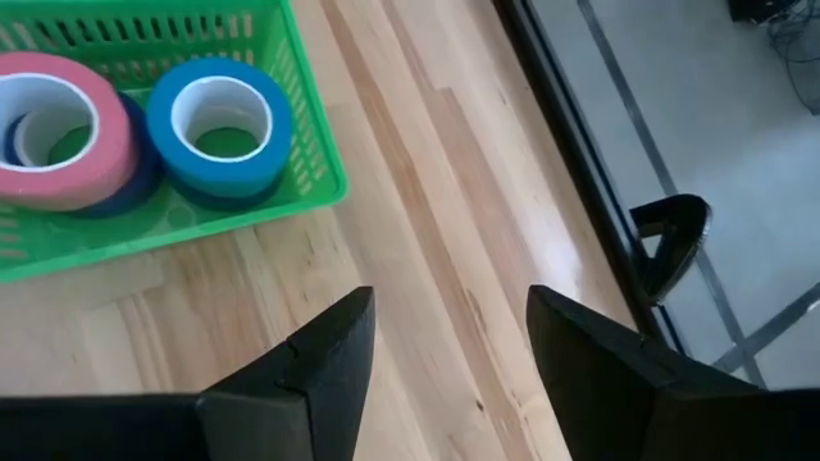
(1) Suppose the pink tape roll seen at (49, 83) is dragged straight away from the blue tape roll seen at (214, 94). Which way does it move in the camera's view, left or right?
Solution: Left
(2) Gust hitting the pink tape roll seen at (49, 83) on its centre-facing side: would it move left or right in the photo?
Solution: Left
